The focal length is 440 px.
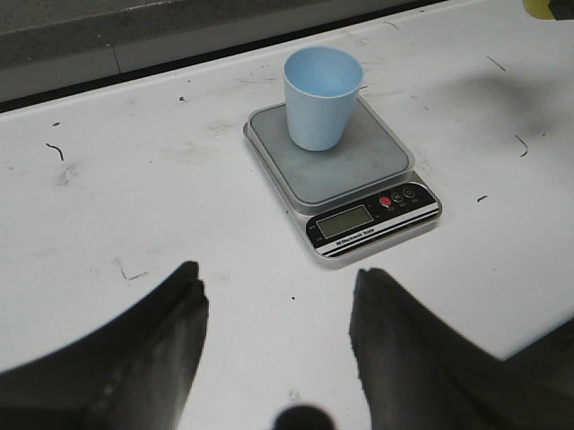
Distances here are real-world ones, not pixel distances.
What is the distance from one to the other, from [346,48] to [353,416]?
0.488m

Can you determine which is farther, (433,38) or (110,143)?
(433,38)

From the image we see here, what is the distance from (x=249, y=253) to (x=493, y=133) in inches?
13.41

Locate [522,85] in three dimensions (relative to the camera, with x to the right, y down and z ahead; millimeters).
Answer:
(321, -150, 606)

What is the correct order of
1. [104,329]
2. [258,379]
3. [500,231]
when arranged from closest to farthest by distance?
1. [104,329]
2. [258,379]
3. [500,231]

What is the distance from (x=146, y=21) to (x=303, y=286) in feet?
1.180

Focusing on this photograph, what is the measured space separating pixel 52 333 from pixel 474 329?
0.359 m

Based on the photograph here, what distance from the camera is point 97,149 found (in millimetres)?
497

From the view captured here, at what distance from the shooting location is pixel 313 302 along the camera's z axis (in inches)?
15.60

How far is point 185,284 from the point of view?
0.340 ft

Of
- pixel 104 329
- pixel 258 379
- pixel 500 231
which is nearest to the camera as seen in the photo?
pixel 104 329

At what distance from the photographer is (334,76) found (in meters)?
0.445

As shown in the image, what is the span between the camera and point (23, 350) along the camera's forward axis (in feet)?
1.174

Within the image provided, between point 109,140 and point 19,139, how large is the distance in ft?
0.326

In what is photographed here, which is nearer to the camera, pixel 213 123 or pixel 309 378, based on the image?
pixel 309 378

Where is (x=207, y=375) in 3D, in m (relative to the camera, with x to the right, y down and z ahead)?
(-0.064, 0.145, 0.353)

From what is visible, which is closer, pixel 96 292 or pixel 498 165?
pixel 96 292

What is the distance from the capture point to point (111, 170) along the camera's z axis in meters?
0.479

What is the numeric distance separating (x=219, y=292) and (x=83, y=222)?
157mm

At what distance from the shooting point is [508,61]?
640 millimetres

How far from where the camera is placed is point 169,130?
52.1 centimetres

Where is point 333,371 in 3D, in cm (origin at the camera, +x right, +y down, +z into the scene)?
(3.7, 14.4, 36.0)

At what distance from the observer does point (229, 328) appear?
0.378 meters
